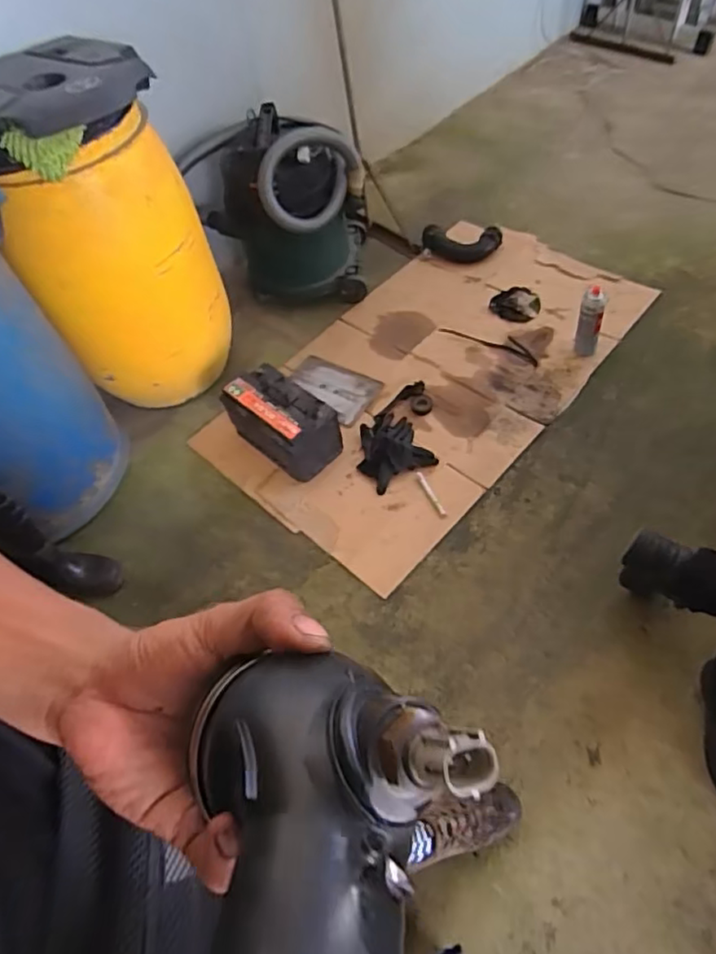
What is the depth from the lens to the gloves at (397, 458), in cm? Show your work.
Opposite edges: (357, 468), (414, 434)
True span across the view ≈ 18.2 cm
Apparent span = sqrt((414 - 357)^2 + (468 - 434)^2) = 66 px
Focal length ≈ 610 px
Distance = focal length * true span / apparent span = 610 * 18.2 / 66 = 168.2 cm
